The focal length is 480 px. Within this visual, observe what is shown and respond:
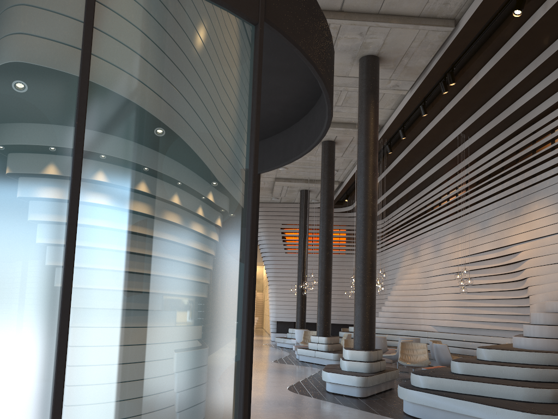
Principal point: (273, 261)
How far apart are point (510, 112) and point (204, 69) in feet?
31.6

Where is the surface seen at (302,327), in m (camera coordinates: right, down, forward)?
(1.09, 2.44, 17.91)

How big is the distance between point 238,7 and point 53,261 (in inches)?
44.2

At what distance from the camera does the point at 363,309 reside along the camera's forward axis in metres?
8.26

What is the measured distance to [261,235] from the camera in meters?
21.7

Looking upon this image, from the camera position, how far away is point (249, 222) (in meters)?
1.75

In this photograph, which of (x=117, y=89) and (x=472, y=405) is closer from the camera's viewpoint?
(x=117, y=89)

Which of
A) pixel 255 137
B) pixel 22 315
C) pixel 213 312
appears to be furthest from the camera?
pixel 255 137

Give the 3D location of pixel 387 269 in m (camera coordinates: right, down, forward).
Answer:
(4.47, 0.32, 18.90)

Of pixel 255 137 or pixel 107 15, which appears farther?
pixel 255 137

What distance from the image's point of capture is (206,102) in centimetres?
167

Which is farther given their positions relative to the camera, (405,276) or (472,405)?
(405,276)

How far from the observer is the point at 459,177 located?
1292 centimetres

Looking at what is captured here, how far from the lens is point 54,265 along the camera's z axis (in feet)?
4.51

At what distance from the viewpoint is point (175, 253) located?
1.56 metres

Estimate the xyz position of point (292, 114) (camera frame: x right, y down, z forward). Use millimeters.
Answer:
(137, -1064, 3475)

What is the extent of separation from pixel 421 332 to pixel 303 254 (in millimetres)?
5736

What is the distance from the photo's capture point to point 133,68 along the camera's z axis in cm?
152

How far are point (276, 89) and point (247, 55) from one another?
1339mm

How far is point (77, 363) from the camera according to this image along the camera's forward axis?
4.53 feet

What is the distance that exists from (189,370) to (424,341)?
1330 centimetres

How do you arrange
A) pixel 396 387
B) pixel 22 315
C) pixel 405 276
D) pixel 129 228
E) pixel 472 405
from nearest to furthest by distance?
pixel 22 315
pixel 129 228
pixel 472 405
pixel 396 387
pixel 405 276

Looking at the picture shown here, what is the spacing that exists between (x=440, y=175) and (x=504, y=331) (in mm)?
4896
